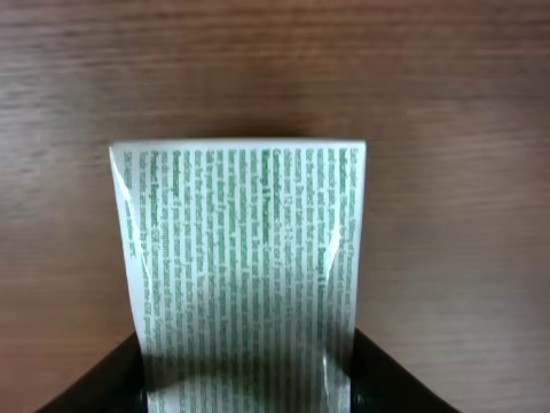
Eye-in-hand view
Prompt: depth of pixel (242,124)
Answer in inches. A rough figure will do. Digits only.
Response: 4

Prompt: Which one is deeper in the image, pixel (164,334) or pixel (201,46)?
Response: pixel (201,46)

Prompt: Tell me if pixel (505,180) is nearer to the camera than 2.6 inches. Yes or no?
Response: No.

